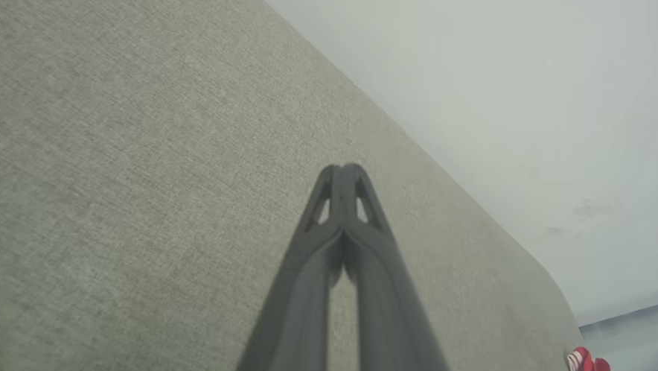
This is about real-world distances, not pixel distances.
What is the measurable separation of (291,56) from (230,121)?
0.474 feet

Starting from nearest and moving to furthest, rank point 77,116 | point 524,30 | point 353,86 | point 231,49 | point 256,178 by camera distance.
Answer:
point 77,116 < point 256,178 < point 231,49 < point 353,86 < point 524,30

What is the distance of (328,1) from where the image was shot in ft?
1.788

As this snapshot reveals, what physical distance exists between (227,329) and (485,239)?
0.384m

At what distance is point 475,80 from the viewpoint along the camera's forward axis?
1.986 feet

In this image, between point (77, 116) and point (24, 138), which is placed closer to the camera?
point (24, 138)

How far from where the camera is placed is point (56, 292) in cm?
14.8

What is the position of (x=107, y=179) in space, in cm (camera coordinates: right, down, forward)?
(-10.3, -0.3, 17.7)

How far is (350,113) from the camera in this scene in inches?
15.19

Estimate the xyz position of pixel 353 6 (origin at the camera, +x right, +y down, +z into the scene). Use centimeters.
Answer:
(3.8, -27.9, 54.4)

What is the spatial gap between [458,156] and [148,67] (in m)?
0.620

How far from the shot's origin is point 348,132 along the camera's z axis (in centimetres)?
35.6

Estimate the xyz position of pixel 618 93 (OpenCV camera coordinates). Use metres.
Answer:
(0.505, -0.159, 0.585)

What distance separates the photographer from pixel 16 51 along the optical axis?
0.173 metres

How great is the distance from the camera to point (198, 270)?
0.616 feet

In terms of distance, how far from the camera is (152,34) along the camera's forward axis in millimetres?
238

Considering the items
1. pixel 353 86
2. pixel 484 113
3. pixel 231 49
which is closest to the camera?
pixel 231 49

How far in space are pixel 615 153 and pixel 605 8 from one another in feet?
1.012

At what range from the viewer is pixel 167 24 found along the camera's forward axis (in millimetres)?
254

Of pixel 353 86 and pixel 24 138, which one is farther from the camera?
pixel 353 86

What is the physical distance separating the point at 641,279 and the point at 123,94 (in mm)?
1236

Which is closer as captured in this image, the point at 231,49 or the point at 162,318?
the point at 162,318

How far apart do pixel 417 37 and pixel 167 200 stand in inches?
19.66
